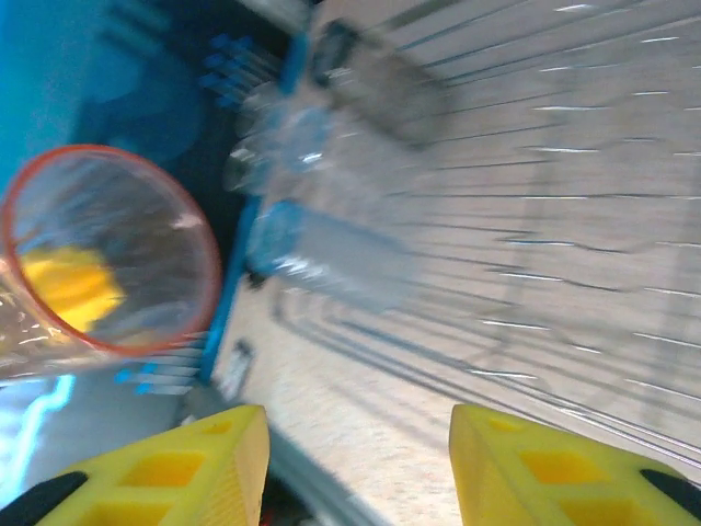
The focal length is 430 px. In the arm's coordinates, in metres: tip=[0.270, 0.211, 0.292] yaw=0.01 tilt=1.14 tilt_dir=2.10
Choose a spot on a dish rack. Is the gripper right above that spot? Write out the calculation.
Dish rack: at (553, 236)
Going straight down, the gripper lands at: (692, 452)
Error right in the picture ≈ -0.045 m
Error up in the picture ≈ 0.167 m
Picture right, in the arm's axes = (cos(yaw), sin(yaw)) = (cos(0.01), sin(0.01)) = (1.000, 0.010)
Picture up, in the arm's axes = (-sin(yaw), cos(yaw)) = (-0.010, 1.000)
Move = error right * picture right + error up * picture up = -0.045 * (1.000, 0.010) + 0.167 * (-0.010, 1.000) = (-0.047, 0.167) m
Target = tip + move = (0.270, 0.211) + (-0.047, 0.167) = (0.223, 0.378) m
Distance to move = sqrt((-0.047)^2 + 0.167^2) = 0.173 m
Lined up (within 0.02 m)? 0.173 >= 0.02, so no
